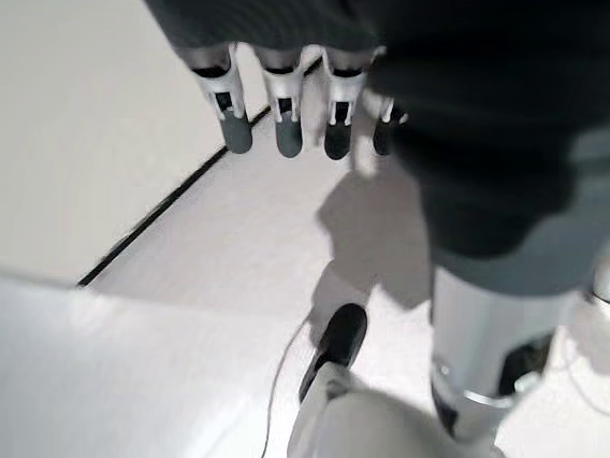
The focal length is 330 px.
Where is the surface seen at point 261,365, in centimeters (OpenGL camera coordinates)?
(-7.6, -23.7, -55.8)

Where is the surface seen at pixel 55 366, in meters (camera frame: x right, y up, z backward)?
(-0.425, -0.235, -0.560)

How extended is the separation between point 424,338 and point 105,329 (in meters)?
0.569

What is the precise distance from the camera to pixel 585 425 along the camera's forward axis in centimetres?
49.3

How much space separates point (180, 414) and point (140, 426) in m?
0.065

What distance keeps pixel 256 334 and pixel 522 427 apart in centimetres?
46.2

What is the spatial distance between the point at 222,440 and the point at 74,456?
229 mm

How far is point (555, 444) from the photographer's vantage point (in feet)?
1.579

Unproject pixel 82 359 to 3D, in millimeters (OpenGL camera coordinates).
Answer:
(-383, -226, -565)

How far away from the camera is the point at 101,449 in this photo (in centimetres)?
50.0

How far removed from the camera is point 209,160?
0.595m

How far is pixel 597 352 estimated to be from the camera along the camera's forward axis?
54.7 cm

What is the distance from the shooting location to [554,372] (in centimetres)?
53.4

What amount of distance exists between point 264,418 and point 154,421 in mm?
179

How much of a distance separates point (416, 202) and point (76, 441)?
741mm

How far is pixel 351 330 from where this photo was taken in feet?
1.809

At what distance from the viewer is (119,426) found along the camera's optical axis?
1.691 feet

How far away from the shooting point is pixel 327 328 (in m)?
0.572
